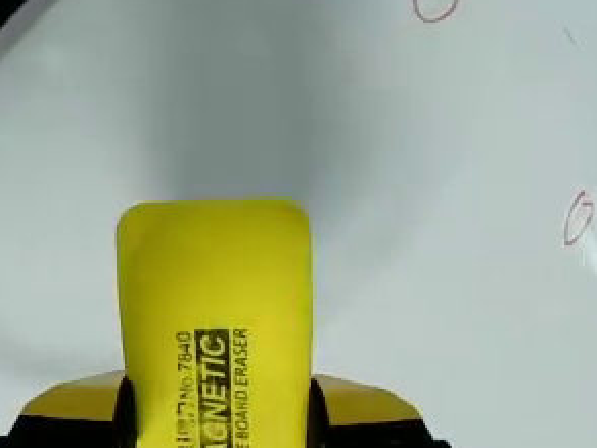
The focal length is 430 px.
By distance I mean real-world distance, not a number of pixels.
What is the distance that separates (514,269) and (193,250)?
201 mm

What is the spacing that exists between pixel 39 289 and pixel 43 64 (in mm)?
116

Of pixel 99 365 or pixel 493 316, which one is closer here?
pixel 99 365

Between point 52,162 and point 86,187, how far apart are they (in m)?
0.02

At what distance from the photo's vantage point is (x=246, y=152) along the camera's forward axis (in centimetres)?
19.9

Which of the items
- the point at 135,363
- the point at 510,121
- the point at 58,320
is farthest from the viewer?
the point at 510,121

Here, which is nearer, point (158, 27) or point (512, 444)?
point (158, 27)

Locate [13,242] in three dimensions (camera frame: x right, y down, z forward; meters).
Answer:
(-0.142, 0.012, 0.182)

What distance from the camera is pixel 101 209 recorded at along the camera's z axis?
189mm

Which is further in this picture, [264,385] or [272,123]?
[272,123]

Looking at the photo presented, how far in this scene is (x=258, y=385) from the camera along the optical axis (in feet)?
0.31

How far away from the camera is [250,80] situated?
0.649 feet

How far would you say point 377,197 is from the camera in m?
0.21

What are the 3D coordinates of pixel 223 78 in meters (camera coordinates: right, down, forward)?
(-0.034, -0.069, 0.196)

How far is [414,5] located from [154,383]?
8.62 inches

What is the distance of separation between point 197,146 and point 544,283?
215 millimetres

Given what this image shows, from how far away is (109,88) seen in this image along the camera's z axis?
187mm

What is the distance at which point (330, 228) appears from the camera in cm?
20.8

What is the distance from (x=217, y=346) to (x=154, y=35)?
0.16 metres

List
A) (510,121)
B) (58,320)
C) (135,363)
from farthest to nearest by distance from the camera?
(510,121)
(58,320)
(135,363)

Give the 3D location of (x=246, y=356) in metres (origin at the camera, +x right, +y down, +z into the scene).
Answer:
(-0.011, 0.030, 0.094)

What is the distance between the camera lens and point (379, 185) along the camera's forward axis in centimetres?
21.1

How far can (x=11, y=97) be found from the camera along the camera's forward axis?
0.584 ft
